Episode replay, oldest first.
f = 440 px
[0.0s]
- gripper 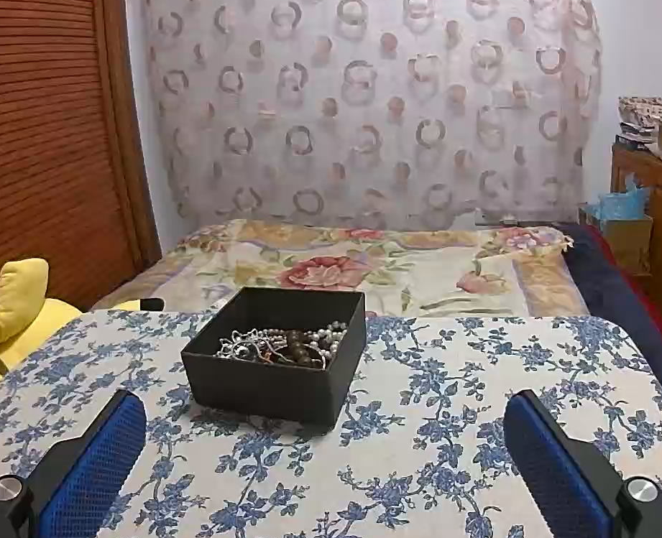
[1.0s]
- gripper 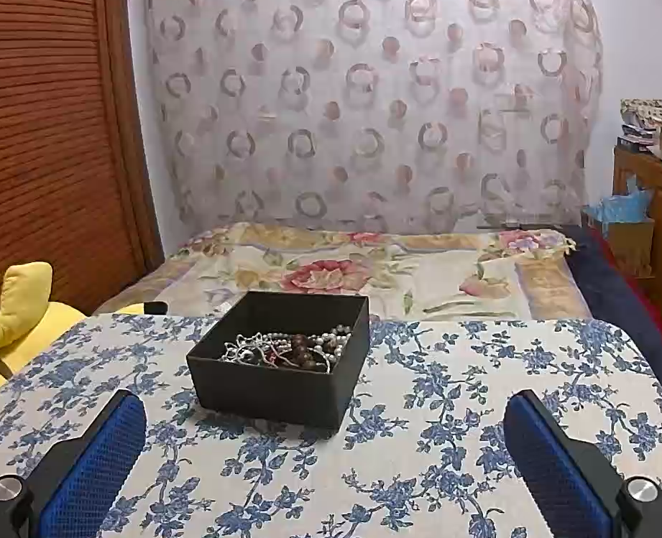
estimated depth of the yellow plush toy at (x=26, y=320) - 639 millimetres.
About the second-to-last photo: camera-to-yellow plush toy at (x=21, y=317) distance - 632 millimetres.
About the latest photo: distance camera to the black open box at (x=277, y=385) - 330 millimetres.
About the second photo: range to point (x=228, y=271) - 1331 millimetres.
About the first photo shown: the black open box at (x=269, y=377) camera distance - 327 millimetres.
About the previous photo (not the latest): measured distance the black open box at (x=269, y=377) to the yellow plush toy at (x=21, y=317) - 579 millimetres.
